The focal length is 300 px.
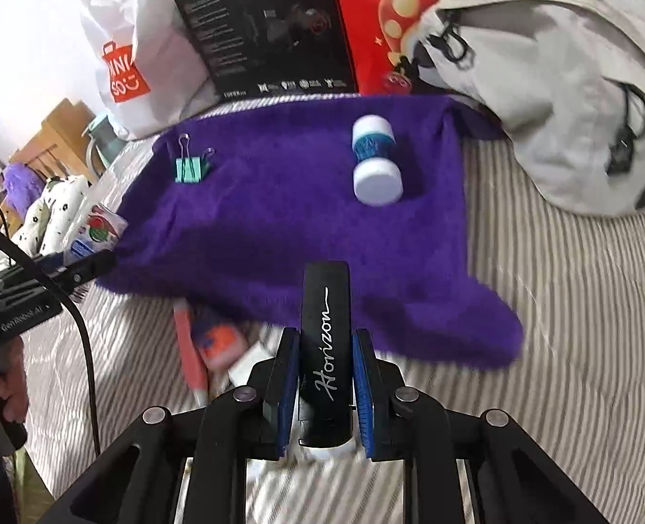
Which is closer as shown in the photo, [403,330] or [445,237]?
[403,330]

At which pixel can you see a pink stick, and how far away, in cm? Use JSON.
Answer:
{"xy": [189, 348], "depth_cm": 19.5}

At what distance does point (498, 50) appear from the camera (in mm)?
142

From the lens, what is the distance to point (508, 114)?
165 mm

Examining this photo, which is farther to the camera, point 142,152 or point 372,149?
point 142,152

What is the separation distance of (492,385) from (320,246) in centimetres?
15.3

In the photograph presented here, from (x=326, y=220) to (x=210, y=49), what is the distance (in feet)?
1.034

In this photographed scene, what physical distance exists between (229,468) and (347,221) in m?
0.195

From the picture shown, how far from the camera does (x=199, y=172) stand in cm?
29.4

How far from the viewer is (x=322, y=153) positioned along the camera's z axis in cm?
27.1

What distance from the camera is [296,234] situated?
9.07 inches

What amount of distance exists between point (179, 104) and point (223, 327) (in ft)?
1.206

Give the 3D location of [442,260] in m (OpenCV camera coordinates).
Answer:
(0.072, -0.001, 0.169)

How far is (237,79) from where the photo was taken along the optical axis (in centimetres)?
35.3

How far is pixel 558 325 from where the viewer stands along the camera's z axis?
0.151 meters

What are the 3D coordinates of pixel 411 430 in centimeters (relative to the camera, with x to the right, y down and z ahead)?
(2.2, 4.2, 6.3)

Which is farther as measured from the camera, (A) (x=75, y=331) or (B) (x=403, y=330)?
(A) (x=75, y=331)

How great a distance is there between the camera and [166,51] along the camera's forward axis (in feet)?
0.948
